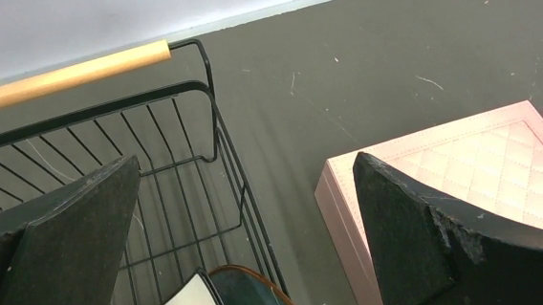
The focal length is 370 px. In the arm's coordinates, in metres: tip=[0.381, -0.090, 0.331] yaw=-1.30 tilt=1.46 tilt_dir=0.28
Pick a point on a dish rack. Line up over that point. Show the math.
Dish rack: at (197, 219)
Going straight down, the gripper lands at: (259, 290)
Offset right in the picture ≈ -0.073 m
Offset up in the picture ≈ 0.077 m
Picture right, in the arm's axes = (cos(yaw), sin(yaw)) = (cos(-1.30), sin(-1.30)) = (0.267, -0.964)
Picture up, in the arm's axes = (-sin(yaw), cos(yaw)) = (0.964, 0.267)
Move = offset right × picture right + offset up × picture up = -0.073 × (0.267, -0.964) + 0.077 × (0.964, 0.267) = (0.055, 0.091) m
Goal = tip + move = (0.381, -0.090) + (0.055, 0.091) = (0.436, 0.001) m
Distance to move = √(0.055² + 0.091²) = 0.106 m
Lined up to begin with (within 0.02 m)? 0.106 ≥ 0.02, so no
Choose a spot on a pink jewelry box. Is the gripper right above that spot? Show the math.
Pink jewelry box: at (482, 158)
Going straight down, the gripper lands at: (259, 290)
Offset right in the picture ≈ 0.221 m
Offset up in the picture ≈ 0.101 m
Picture right, in the arm's axes = (cos(yaw), sin(yaw)) = (cos(-1.30), sin(-1.30)) = (0.267, -0.964)
Picture up, in the arm's axes = (-sin(yaw), cos(yaw)) = (0.964, 0.267)
Move = offset right × picture right + offset up × picture up = 0.221 × (0.267, -0.964) + 0.101 × (0.964, 0.267) = (0.156, -0.186) m
Goal = tip + move = (0.381, -0.090) + (0.156, -0.186) = (0.537, -0.276) m
Distance to move = √(0.156² + (-0.186)²) = 0.243 m
Lined up (within 0.02 m)? 0.243 ≥ 0.02, so no
